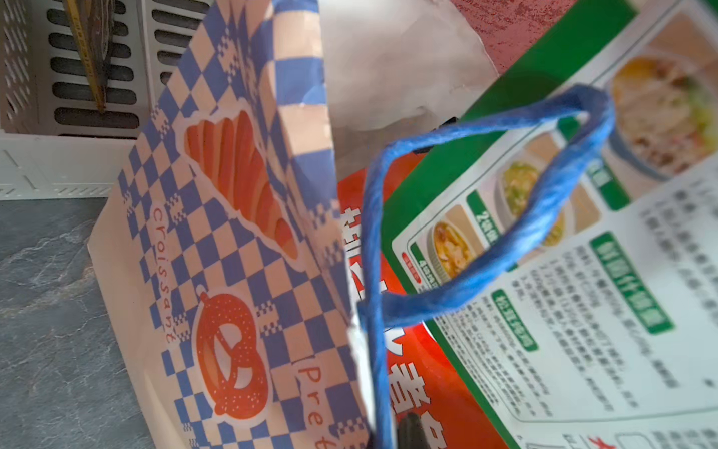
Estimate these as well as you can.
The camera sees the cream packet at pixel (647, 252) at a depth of 8.7 cm.
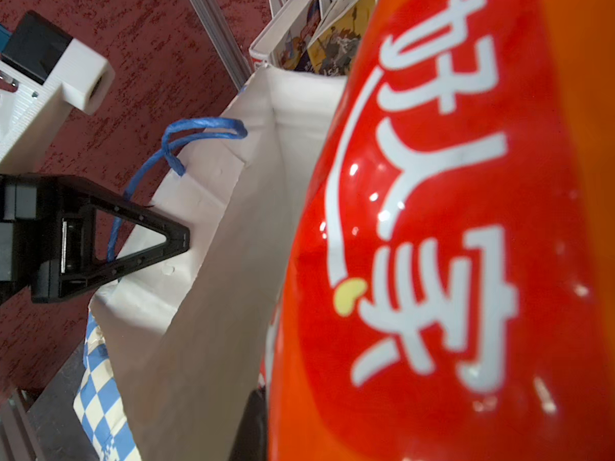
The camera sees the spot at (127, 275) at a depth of 20.0 cm.
